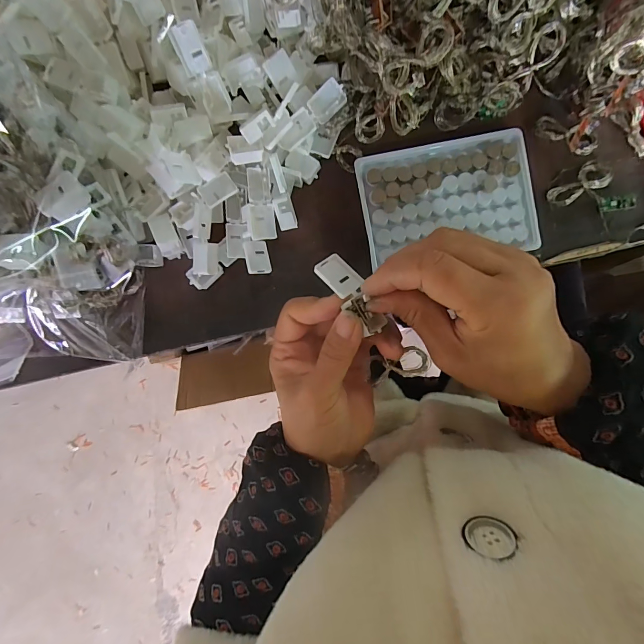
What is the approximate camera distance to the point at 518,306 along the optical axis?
165mm

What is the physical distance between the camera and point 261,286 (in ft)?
0.985

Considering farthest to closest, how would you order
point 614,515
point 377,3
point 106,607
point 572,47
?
point 106,607 > point 572,47 > point 377,3 > point 614,515

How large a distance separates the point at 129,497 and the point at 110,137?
108.8 centimetres

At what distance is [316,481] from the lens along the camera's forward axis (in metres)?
0.238

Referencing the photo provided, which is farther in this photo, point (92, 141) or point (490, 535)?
point (92, 141)

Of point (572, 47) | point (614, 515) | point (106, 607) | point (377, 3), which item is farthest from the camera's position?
point (106, 607)

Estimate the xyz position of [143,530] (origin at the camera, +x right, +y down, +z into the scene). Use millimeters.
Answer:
(-518, 605, 1045)

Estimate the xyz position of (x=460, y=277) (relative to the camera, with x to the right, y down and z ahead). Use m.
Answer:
(0.066, -0.021, 0.170)

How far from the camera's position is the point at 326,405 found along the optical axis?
0.224 m

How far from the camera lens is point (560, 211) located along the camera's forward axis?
0.283 meters

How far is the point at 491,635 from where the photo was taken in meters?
0.139

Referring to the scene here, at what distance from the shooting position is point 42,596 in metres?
1.059

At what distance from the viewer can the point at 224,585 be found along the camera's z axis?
271mm

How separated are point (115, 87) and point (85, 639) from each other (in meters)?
1.467

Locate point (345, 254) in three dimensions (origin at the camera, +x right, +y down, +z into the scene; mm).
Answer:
(19, -55, 292)

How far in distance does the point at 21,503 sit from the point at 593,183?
149.0 cm

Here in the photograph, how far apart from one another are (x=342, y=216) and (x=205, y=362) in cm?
62.8

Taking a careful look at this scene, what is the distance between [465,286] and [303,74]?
21.6 cm

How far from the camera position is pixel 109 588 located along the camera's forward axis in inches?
41.49

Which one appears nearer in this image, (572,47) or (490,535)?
(490,535)

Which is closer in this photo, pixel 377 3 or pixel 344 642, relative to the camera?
pixel 344 642

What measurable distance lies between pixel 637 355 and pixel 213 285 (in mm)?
286
